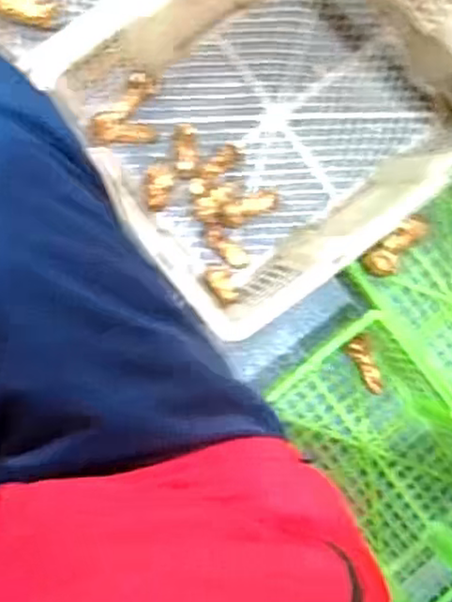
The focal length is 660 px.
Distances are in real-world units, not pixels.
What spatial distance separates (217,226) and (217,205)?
2.8 centimetres

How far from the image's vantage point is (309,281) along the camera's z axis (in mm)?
716

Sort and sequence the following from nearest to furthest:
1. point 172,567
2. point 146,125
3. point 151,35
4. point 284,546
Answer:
point 172,567
point 284,546
point 151,35
point 146,125

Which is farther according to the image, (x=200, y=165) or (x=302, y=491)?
(x=200, y=165)

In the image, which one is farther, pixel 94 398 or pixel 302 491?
pixel 302 491

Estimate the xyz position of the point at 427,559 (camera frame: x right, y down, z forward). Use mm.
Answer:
(268, 342, 900)

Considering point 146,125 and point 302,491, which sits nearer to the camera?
point 302,491

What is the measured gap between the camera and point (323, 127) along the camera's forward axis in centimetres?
85.0

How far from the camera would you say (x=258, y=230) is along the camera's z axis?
2.824 ft

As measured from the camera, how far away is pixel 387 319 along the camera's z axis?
800 millimetres

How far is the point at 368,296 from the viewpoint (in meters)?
0.806

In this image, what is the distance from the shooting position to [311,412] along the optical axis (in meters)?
0.882

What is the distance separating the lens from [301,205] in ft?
2.801

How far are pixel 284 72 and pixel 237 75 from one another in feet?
0.199

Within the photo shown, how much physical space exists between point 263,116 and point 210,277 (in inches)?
8.54

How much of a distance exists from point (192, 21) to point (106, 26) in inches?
4.86

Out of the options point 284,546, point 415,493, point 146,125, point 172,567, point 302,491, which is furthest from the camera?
point 415,493

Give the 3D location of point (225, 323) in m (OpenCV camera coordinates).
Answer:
(0.000, 0.022, 0.696)

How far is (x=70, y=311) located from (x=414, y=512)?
2.305ft

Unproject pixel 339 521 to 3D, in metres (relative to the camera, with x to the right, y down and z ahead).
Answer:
(0.076, 0.146, 0.449)

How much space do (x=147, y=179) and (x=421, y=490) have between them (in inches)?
21.71

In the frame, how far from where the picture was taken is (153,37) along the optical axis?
72.7 centimetres

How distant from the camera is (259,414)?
46.6 centimetres
